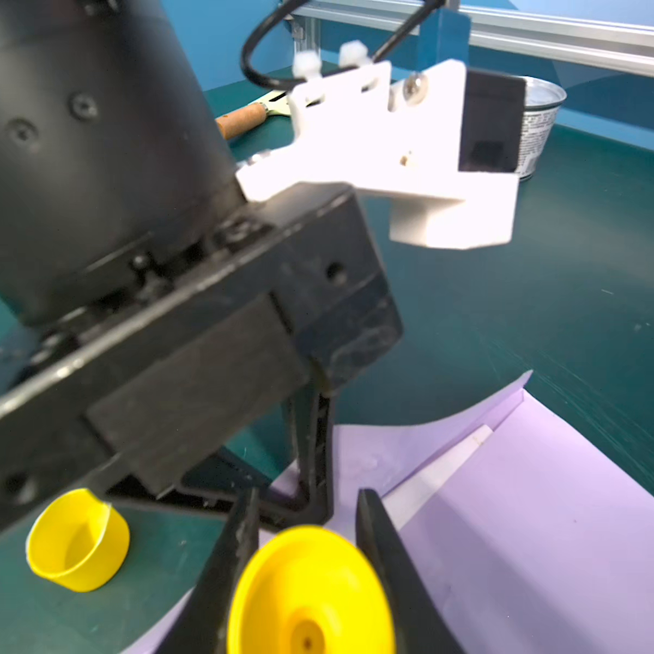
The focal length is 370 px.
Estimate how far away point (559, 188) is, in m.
0.333
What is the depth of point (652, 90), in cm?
37.1
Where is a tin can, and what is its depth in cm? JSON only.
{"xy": [544, 96], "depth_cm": 31.8}
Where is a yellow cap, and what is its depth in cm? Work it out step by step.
Pixel: (308, 605)
Edges: (236, 590), (382, 590)
Size in pixels = 382 - 236 = 146 px
Physical size ≈ 2.6 cm
Distance from the camera = focal length × physical size / size in pixels = 370 × 2.6 / 146 = 6.6 cm
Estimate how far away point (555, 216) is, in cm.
30.4
